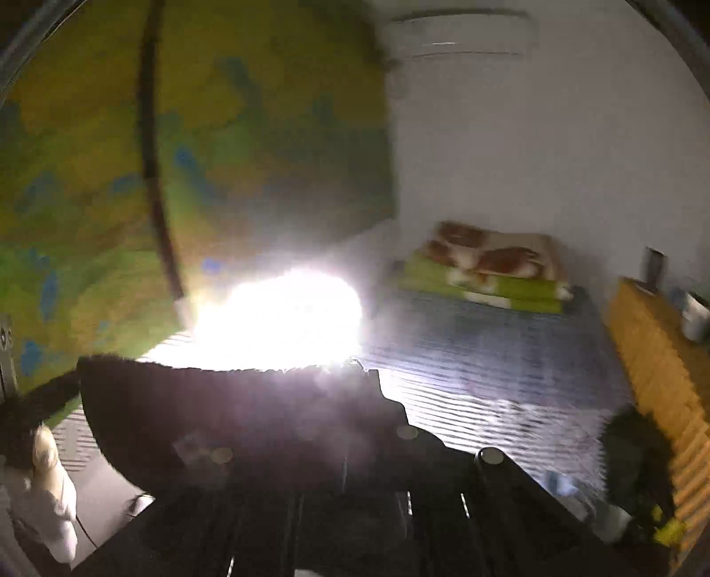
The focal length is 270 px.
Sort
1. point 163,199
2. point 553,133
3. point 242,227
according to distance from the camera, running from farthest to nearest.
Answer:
1. point 553,133
2. point 242,227
3. point 163,199

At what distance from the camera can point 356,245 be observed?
133.1 centimetres

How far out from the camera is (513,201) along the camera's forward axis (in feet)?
4.42

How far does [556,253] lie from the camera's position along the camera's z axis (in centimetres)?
122.2

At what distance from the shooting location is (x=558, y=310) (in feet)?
3.65

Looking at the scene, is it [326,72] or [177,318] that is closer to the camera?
[177,318]

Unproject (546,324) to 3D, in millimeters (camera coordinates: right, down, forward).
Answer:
(902, 89, 1063)

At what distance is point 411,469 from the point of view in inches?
2.65

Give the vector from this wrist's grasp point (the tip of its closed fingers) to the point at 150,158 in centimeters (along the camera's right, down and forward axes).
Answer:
(-46.5, -37.0, 29.0)

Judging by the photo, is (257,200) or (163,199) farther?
(257,200)

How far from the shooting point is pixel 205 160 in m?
0.55

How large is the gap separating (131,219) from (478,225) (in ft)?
5.53

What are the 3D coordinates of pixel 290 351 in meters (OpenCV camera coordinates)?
(-0.176, 0.124, 0.721)

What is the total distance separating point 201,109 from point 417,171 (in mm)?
1341

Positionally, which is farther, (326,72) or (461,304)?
(461,304)

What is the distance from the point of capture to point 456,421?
720 millimetres

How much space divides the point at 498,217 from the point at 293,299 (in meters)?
1.38

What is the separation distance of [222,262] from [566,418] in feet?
3.71

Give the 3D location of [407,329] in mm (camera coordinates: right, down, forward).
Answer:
(226, 102, 1188)

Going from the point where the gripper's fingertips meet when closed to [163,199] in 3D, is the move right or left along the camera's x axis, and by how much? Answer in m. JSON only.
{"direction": "left", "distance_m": 0.447}

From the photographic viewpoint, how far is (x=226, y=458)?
0.07 meters

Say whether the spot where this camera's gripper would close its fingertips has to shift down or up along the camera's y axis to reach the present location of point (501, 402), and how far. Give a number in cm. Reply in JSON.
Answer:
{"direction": "down", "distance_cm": 27.1}

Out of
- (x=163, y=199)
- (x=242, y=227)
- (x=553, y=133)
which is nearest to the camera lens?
(x=163, y=199)

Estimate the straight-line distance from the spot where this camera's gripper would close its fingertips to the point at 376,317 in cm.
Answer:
117.4

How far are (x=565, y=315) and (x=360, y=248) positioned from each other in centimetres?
113.3

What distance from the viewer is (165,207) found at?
1.628 feet

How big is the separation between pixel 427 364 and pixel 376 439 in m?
0.94
